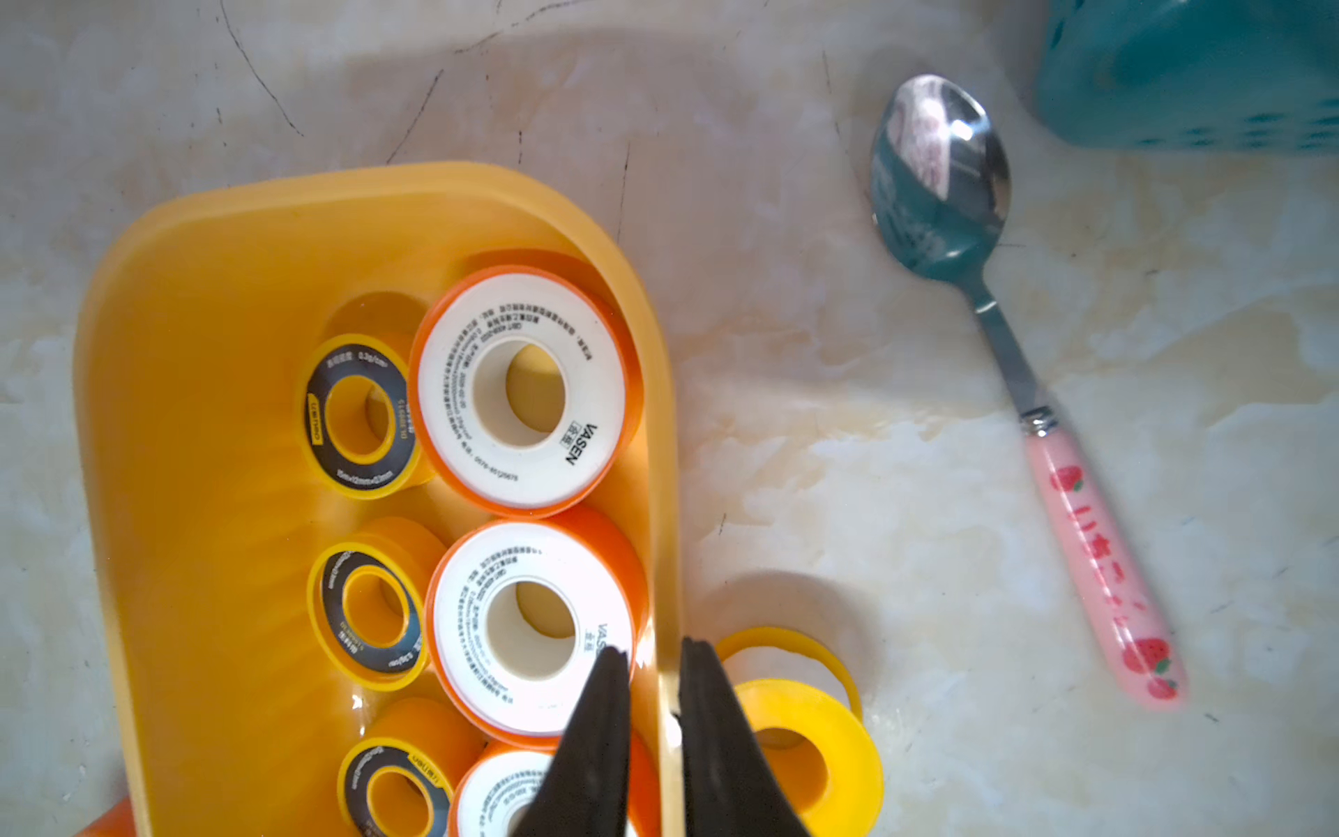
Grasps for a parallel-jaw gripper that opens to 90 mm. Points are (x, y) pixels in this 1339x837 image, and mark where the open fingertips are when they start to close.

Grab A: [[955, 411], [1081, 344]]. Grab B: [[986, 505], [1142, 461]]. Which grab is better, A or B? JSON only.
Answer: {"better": "B", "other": "misses"}

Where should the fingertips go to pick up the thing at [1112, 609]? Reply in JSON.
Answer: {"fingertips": [[1021, 567], [1156, 521]]}

